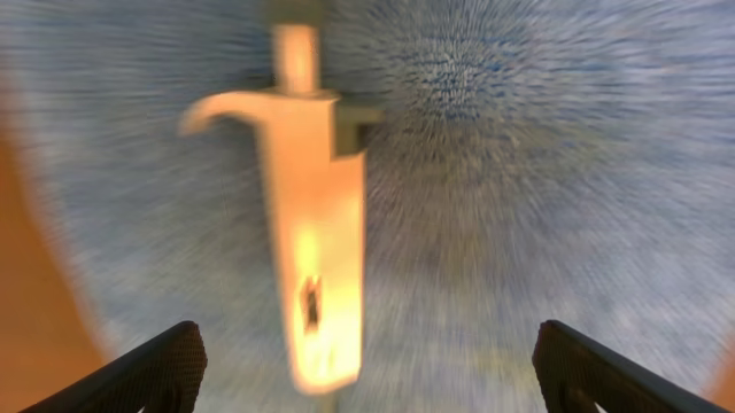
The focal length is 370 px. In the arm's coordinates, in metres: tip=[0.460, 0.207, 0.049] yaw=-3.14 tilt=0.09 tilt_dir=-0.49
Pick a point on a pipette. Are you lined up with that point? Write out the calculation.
Pipette: pixel (312, 230)
Spot straight below the gripper: (380, 245)
Offset right in the picture ≈ -0.021 m
Offset up in the picture ≈ 0.015 m
Picture right, in the arm's axes = (cos(yaw), sin(yaw)) = (cos(-3.14), sin(-3.14)) = (-1.000, -0.002)
Picture up, in the arm's axes = (-sin(yaw), cos(yaw)) = (0.002, -1.000)
Move = offset right · picture right + offset up · picture up = -0.021 · (-1.000, -0.002) + 0.015 · (0.002, -1.000) = (0.021, -0.015) m
Goal = tip + move = (0.460, 0.207) + (0.021, -0.015) = (0.481, 0.192) m
Length of the move = √(0.021² + (-0.015)²) = 0.026 m
Lined up (within 0.02 m)? 0.026 ≥ 0.02, so no
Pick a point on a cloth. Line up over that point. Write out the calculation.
Cloth: pixel (551, 172)
Spot straight below the gripper: (380, 245)
Offset right in the picture ≈ 0.056 m
Offset up in the picture ≈ 0.032 m
Picture right, in the arm's axes = (cos(yaw), sin(yaw)) = (cos(-3.14), sin(-3.14)) = (-1.000, -0.002)
Picture up, in the arm's axes = (-sin(yaw), cos(yaw)) = (0.002, -1.000)
Move = offset right · picture right + offset up · picture up = 0.056 · (-1.000, -0.002) + 0.032 · (0.002, -1.000) = (-0.056, -0.032) m
Goal = tip + move = (0.460, 0.207) + (-0.056, -0.032) = (0.404, 0.175) m
Length of the move = √((-0.056)² + (-0.032)²) = 0.064 m
Lined up before the move (within 0.02 m)? 0.064 ≥ 0.02, so no
